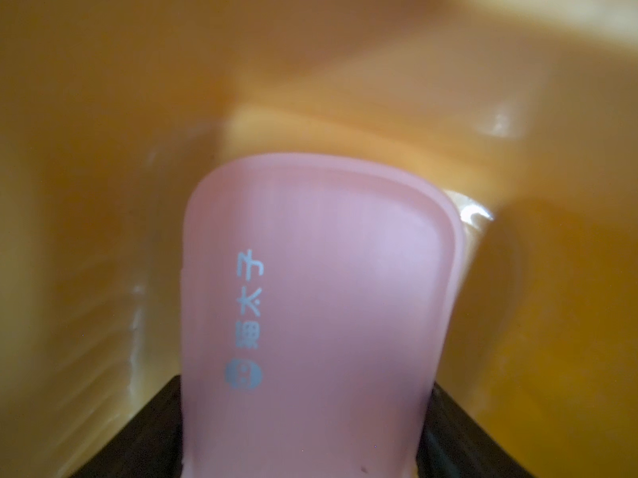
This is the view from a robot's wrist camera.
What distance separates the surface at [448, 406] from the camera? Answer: 7.5 cm
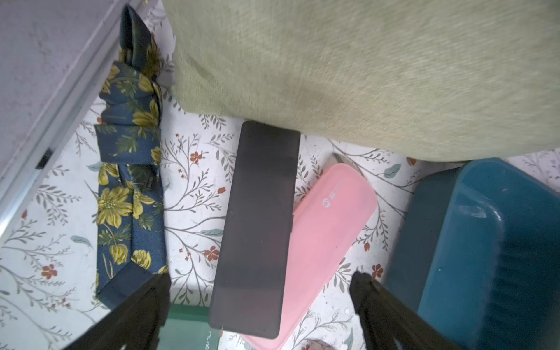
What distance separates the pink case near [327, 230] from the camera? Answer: 22.7 cm
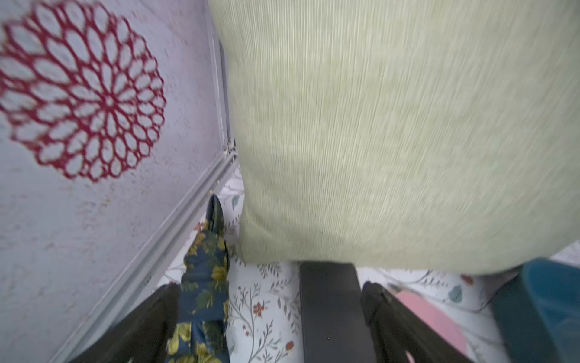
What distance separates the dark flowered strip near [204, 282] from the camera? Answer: 20.8 cm
